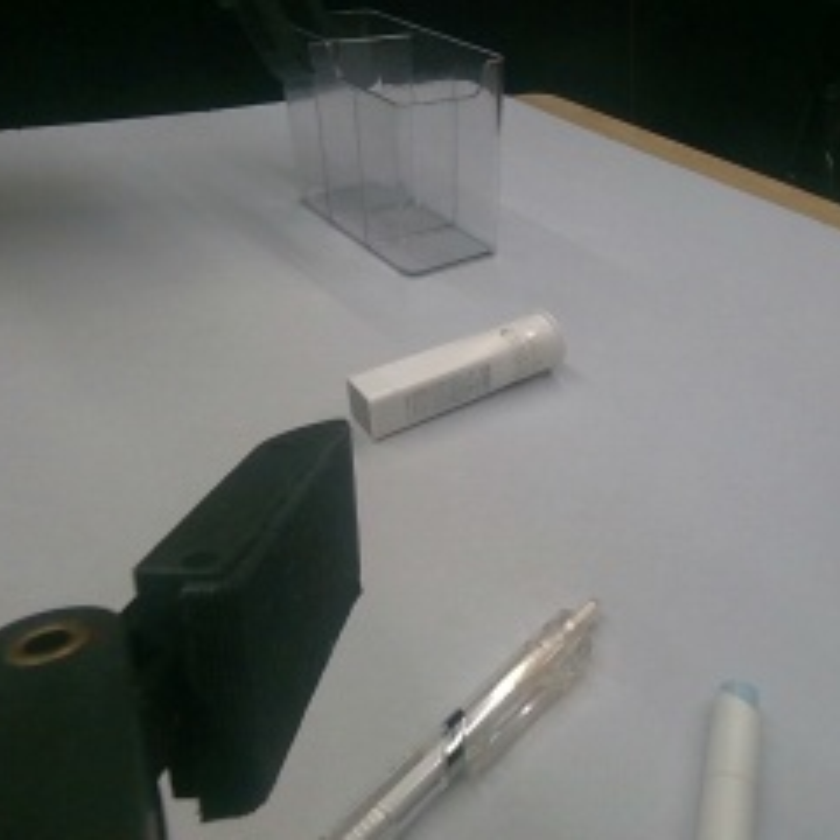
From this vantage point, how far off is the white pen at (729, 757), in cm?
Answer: 18.1 cm
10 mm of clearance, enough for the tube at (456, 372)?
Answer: nope
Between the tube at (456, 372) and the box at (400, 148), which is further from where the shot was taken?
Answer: the box
